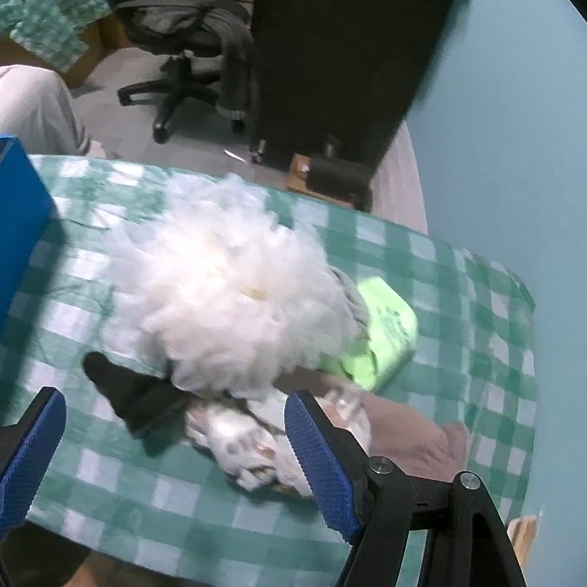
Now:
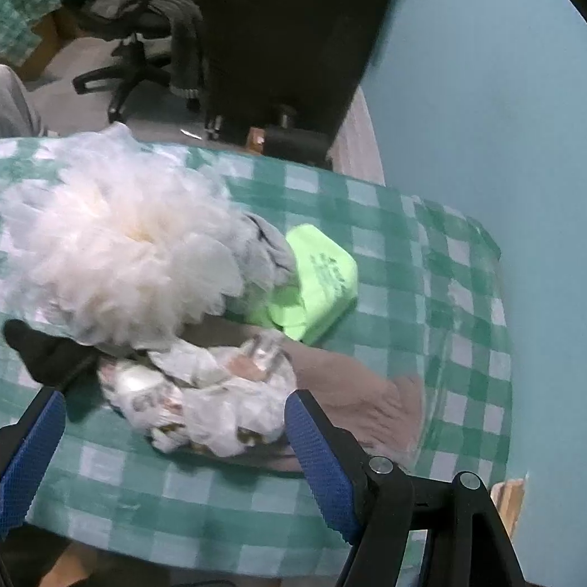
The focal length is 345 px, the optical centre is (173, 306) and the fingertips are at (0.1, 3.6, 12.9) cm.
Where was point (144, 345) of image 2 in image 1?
[245, 394]
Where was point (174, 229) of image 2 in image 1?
[287, 291]
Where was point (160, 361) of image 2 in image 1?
[258, 409]
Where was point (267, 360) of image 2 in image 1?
[348, 410]
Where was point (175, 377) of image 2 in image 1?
[269, 424]
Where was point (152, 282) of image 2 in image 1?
[269, 343]
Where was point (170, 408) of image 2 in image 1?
[262, 452]
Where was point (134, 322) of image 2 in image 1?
[240, 374]
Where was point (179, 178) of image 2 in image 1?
[289, 238]
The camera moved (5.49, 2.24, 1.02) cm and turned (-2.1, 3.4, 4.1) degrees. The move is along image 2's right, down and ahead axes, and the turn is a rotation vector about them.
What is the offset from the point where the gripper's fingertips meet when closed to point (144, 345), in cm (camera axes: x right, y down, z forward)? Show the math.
Same point in image 1: (245, 394)
Lens distortion: small
Without the rotation = (245, 394) rotated by (2.1, -3.4, -4.1) degrees = (229, 375)
Shift in x = 229 − 144 = 85 px
Pixels from centre = 229 − 173 = 56 px
Depth = (focal length × move right − pixels from centre × move ahead) ÷ shift = (345 × 5.49 − 56 × 1.02) ÷ 85 = (1894.05 − 57.12) ÷ 85 = 1836.93 ÷ 85 = 21.6 cm
Right of the camera = (x − centre x) × depth ÷ focal length = (144 − 173) × 21.6 ÷ 345 = -1.8 cm
Down from the camera = (y − centre y) × depth ÷ focal length = (345 − 306) × 21.6 ÷ 345 = 2.4 cm
From the fingertips = (right, down, depth) − fingertips = (-1.8, 2.4, 21.6) − (0.1, 3.6, 12.9) = (-1.9, -1.2, 8.7) cm
Would the fingertips close on that exact spot? no
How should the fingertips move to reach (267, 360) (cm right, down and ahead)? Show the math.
Same point in image 1: (348, 410)
Lens distortion: too large to triangulate
Depth by eye ≈ 20.7 cm
Right of the camera ≈ 5.8 cm
Down from the camera ≈ 3.4 cm
From the fingertips = (right, down, depth) − fingertips = (5.8, 3.4, 20.7) − (0.1, 3.6, 12.9) = (5.7, -0.2, 7.8) cm
Would the fingertips close on that exact spot? no
